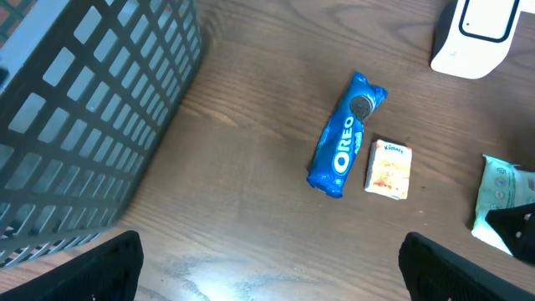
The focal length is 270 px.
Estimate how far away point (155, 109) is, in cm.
34.5
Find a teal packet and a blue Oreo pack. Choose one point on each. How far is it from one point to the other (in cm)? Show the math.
Teal packet: pixel (507, 183), depth ≈ 39.3 cm
Blue Oreo pack: pixel (340, 141), depth ≈ 38.6 cm
Gap across the image ≈ 25.5 cm
Depth gap = 39.3 − 38.6 = 0.7 cm
Distance = √(gap across the image² + depth gap²) = √(25.5² + 0.7²) = 25.5 cm
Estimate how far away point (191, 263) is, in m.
0.370
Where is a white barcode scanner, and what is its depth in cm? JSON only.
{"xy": [476, 25], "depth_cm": 39.2}
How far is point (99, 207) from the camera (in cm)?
30.5
